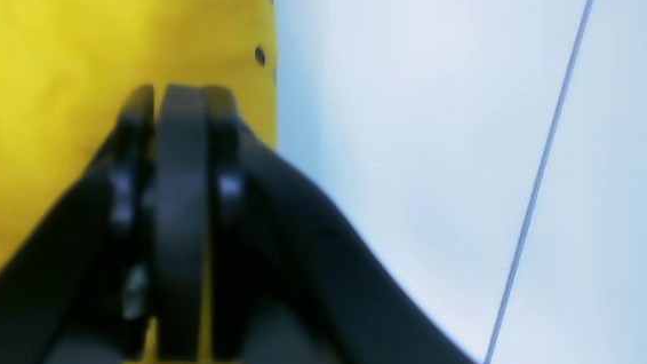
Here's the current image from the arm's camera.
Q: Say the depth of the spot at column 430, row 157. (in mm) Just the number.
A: 225
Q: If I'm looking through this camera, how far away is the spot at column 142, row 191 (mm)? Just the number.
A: 92
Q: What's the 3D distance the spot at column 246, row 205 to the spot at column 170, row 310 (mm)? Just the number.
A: 19
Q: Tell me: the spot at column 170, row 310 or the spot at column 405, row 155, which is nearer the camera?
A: spot at column 170, row 310
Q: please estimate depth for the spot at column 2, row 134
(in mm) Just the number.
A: 218
